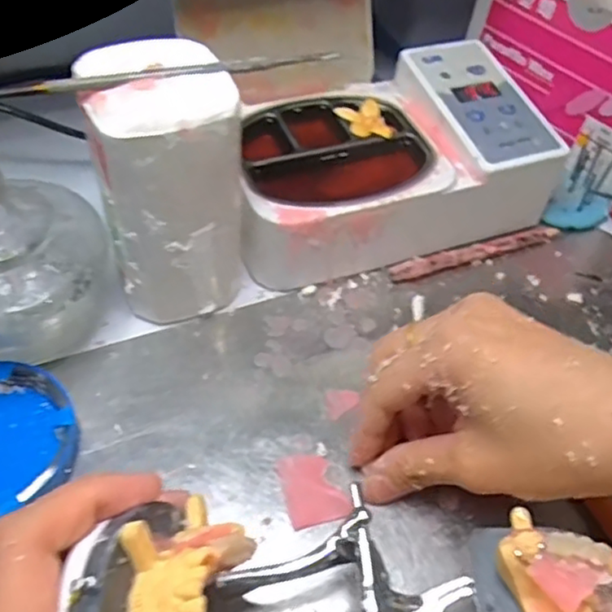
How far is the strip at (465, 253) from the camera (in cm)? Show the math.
Edge pixels: (389, 275), (558, 230)
True span ≈ 10.4 cm
Apparent span = √((558 - 389)² + (275 - 230)²) = 175 px
Focal length ≈ 640 px
Depth = focal length × true span / apparent span = 640 × 10.4 / 175 = 38.0 cm
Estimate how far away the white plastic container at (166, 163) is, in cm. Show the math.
Edge pixels: (144, 39), (211, 312)
True span ≈ 13.5 cm
Apparent span = √((211 - 144)² + (312 - 39)²) = 281 px
Depth = focal length × true span / apparent span = 640 × 13.5 / 281 = 30.7 cm
